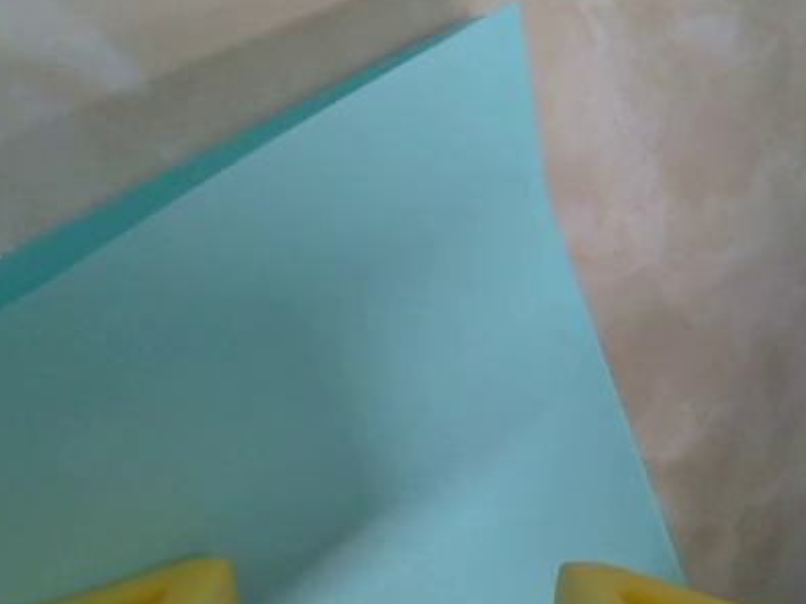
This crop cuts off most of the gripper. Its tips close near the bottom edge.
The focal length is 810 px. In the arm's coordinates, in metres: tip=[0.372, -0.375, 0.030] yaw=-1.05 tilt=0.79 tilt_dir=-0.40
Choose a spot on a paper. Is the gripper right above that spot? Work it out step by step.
Paper: pixel (320, 379)
Where the gripper would land: (331, 567)
Error right in the picture ≈ -0.002 m
Error up in the picture ≈ 0.024 m
Picture right, in the arm's axes = (cos(yaw), sin(yaw)) = (cos(-1.05), sin(-1.05)) = (0.498, -0.867)
Picture up, in the arm's axes = (-sin(yaw), cos(yaw)) = (0.867, 0.498)
Move = error right × picture right + error up × picture up = -0.002 × (0.498, -0.867) + 0.024 × (0.867, 0.498) = (0.020, 0.014) m
Goal = tip + move = (0.372, -0.375) + (0.020, 0.014) = (0.392, -0.361) m
Distance to move = √(0.020² + 0.014²) = 0.024 m
Lined up (within 0.02 m)? 0.024 ≥ 0.02, so no
